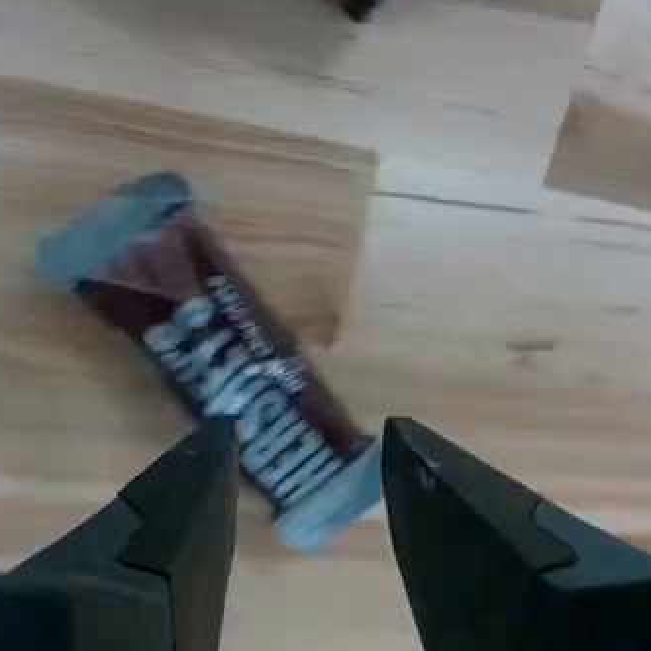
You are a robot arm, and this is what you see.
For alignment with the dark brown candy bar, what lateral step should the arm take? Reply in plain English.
Maybe 17 mm left.
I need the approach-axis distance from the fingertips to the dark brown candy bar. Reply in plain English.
19 mm.
